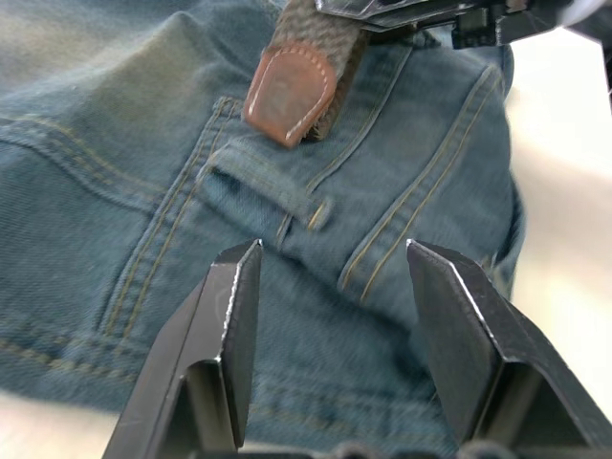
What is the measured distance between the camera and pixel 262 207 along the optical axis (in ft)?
0.445

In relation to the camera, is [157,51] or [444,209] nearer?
[444,209]

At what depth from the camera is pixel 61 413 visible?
9.8cm

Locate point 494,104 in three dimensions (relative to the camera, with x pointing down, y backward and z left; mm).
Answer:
(-63, -191, -97)

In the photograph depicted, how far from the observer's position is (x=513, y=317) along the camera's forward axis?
0.065 m

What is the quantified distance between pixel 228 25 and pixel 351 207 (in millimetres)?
163

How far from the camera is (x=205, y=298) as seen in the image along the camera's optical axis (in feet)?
0.228

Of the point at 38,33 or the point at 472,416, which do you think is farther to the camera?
the point at 38,33

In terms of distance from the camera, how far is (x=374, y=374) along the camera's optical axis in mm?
117

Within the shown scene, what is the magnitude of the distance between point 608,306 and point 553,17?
0.433 feet

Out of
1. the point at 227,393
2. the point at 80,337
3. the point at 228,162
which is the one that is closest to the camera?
the point at 227,393

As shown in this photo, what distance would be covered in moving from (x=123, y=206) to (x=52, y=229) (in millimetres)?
24

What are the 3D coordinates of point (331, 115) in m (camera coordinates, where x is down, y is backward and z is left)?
(-0.048, -0.161, -0.011)

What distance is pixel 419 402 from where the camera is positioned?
0.382ft

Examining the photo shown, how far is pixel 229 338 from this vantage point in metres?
0.062

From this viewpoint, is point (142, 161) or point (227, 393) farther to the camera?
point (142, 161)

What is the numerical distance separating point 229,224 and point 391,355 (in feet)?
0.242

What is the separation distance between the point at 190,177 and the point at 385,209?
80 mm

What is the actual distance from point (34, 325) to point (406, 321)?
0.366 ft

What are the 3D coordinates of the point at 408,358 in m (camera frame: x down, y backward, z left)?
(0.043, -0.123, -0.034)

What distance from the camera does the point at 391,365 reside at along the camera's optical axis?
0.395 feet

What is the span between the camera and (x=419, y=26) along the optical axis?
0.599ft

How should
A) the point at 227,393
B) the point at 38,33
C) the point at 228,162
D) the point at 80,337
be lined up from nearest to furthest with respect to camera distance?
1. the point at 227,393
2. the point at 80,337
3. the point at 228,162
4. the point at 38,33
